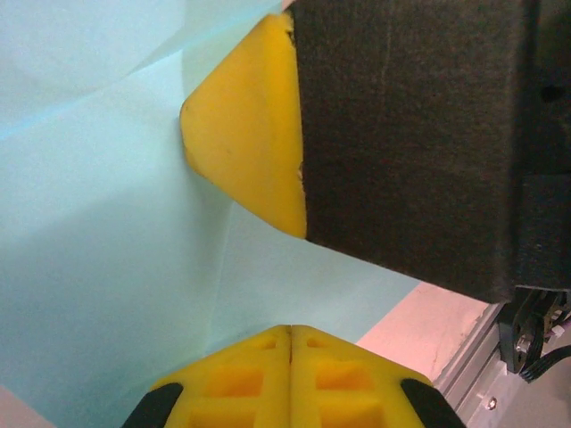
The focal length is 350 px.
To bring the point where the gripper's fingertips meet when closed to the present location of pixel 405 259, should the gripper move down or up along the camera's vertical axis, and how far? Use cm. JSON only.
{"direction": "up", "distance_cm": 2.8}

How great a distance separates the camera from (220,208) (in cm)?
9.2

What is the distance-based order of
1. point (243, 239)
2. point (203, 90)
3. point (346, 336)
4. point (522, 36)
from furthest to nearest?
1. point (346, 336)
2. point (243, 239)
3. point (203, 90)
4. point (522, 36)

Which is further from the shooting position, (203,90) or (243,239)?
(243,239)

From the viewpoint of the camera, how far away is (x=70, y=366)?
0.08 m

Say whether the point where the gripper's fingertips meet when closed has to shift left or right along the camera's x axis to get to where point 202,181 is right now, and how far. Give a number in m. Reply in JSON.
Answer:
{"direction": "left", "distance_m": 0.022}

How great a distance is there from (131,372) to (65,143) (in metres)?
0.06

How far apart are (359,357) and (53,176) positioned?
0.234ft

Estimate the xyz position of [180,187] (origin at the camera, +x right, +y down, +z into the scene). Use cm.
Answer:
(-2.5, -0.6, 8.4)

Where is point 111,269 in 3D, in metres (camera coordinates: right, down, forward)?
(-0.039, 0.013, 0.079)

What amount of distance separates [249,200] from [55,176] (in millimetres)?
40

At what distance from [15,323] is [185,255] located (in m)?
0.04

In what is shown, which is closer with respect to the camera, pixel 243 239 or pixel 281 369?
pixel 281 369

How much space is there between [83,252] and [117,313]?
17 millimetres

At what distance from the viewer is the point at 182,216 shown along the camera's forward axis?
8.6 cm

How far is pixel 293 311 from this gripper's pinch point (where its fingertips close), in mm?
24

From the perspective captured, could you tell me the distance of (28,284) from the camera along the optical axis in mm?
70

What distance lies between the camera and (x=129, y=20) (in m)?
0.07

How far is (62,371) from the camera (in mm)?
77

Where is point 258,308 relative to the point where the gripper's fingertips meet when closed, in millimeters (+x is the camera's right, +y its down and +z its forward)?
(-10, -6, 14)

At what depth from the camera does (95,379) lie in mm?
82

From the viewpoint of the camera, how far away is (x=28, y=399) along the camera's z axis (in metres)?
0.07

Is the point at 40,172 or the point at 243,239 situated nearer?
the point at 40,172

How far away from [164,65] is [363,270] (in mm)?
99

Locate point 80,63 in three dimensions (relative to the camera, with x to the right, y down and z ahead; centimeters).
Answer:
(-4.0, -2.9, 6.7)

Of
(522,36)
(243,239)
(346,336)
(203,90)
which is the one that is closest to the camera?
(522,36)

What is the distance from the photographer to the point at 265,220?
0.196 feet
